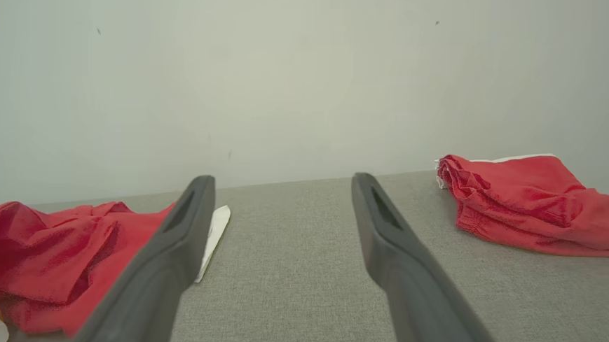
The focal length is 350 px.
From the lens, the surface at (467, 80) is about 60.5 cm away.
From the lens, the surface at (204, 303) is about 28.1 cm away.
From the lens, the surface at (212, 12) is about 57.0 cm away.
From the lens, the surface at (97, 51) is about 58.9 cm away.
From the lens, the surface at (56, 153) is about 65.2 cm away.
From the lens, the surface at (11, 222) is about 26.3 cm away.
